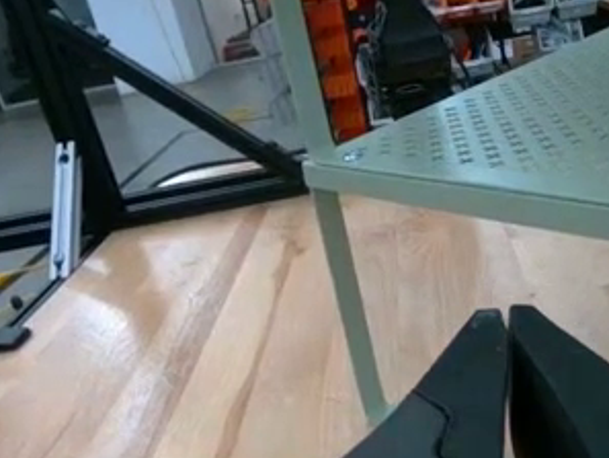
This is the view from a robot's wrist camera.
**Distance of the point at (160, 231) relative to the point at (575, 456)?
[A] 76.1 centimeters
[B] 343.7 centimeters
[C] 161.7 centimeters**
A

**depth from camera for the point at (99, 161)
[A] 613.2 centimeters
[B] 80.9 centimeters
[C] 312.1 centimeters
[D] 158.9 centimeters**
B

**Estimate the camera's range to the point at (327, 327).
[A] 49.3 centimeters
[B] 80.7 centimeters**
A

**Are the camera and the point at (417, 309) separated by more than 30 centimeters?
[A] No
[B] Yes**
B

